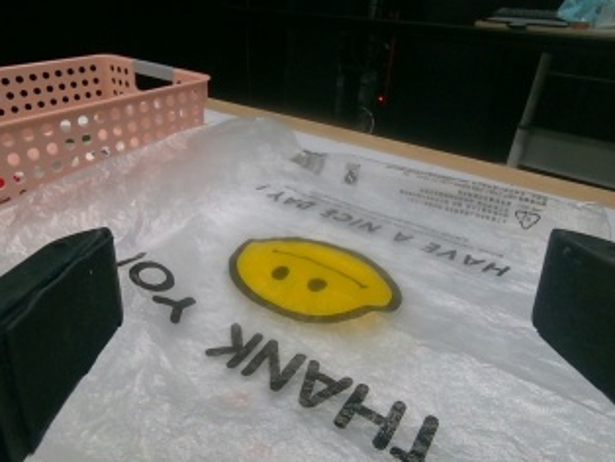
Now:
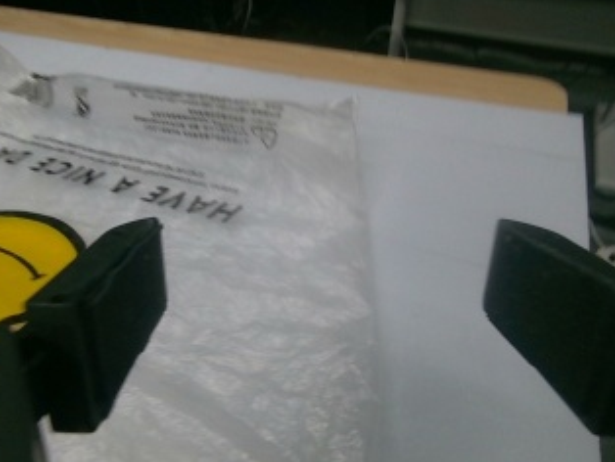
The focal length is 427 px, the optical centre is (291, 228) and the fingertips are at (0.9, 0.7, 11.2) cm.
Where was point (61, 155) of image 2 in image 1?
[341, 209]
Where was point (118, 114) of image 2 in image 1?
[384, 187]
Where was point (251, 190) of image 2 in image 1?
[514, 257]
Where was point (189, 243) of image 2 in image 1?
[472, 286]
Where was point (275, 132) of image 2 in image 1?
[538, 216]
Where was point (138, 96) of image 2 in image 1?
[410, 176]
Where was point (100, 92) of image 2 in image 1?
[371, 170]
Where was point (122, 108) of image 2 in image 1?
[390, 183]
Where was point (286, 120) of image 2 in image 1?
[550, 209]
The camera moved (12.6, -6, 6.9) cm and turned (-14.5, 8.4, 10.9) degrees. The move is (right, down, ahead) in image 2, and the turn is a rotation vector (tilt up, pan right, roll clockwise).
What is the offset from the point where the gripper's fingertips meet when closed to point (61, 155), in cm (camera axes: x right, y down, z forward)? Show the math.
Match in image 1: (341, 209)
Lens distortion: small
Without the rotation = (341, 209) rotated by (14.5, -8.4, -10.9) degrees = (264, 94)
Parallax in x = 264 − 61 = 203 px
Pixels from centre = 264 − 291 = -27 px
Depth = (focal length × move right − pixels from centre × move ahead) ÷ parallax = (427 × 12.6 − (-27) × 6.9) ÷ 203 = (5380.2 − (-186.3)) ÷ 203 = 5566.5 ÷ 203 = 27.4 cm
Right of the camera = (x − centre x) × depth ÷ focal length = (61 − 291) × 27.4 ÷ 427 = -14.8 cm
Down from the camera = (y − centre y) × depth ÷ focal length = (155 − 228) × 27.4 ÷ 427 = -4.7 cm
Offset = (right, down, depth) − fingertips = (-14.8, -4.7, 27.4) − (0.9, 0.7, 11.2) = (-15.7, -5.4, 16.2) cm
Between the fingers? no
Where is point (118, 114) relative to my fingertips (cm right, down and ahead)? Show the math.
Match in image 1: (384, 187)
Lens distortion: small
Without the rotation = (384, 187) rotated by (14.5, -8.4, -10.9) degrees = (303, 63)
Parallax in x = 303 − 118 = 185 px
Pixels from centre = 303 − 291 = 12 px
Depth = (focal length × move right − pixels from centre × move ahead) ÷ parallax = (427 × 12.6 − 12 × 6.9) ÷ 185 = (5380.2 − 82.8) ÷ 185 = 5297.4 ÷ 185 = 28.6 cm
Right of the camera = (x − centre x) × depth ÷ focal length = (118 − 291) × 28.6 ÷ 427 = -11.6 cm
Down from the camera = (y − centre y) × depth ÷ focal length = (114 − 228) × 28.6 ÷ 427 = -7.6 cm
Offset = (right, down, depth) − fingertips = (-11.6, -7.6, 28.6) − (0.9, 0.7, 11.2) = (-12.5, -8.3, 17.4) cm
Between the fingers? no
